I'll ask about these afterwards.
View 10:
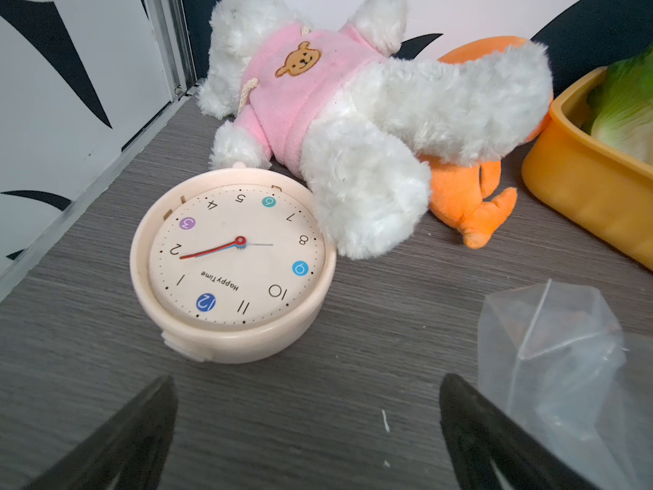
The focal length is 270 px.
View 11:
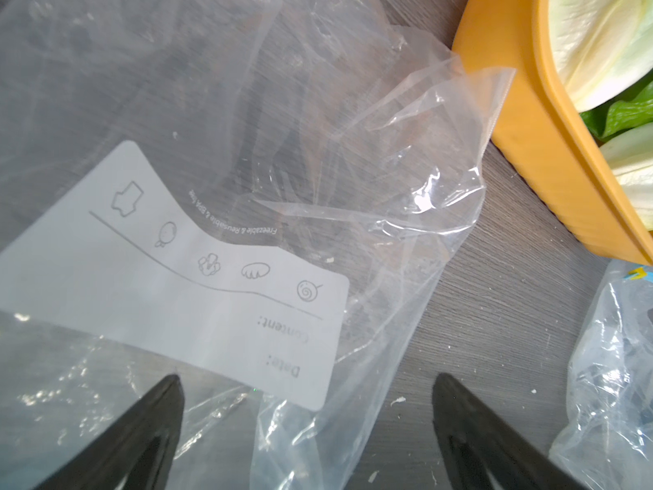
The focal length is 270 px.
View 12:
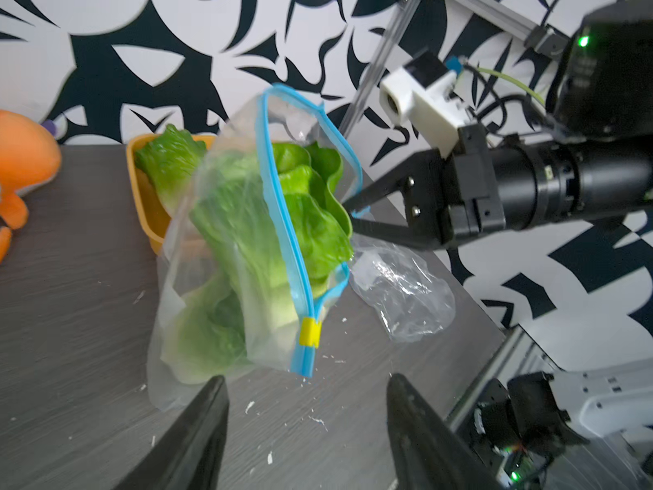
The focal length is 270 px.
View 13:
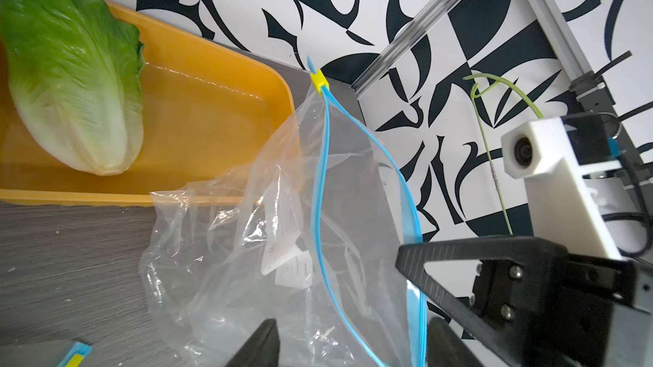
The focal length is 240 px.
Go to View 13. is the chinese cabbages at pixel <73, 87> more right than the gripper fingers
No
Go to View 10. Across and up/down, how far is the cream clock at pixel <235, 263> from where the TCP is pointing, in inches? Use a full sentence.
In the plane at right angles to the fingers, the tool must move to align with the cream clock at pixel <235, 263> by 1.6 in left and 0.0 in up.
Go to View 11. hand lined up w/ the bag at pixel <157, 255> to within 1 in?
No
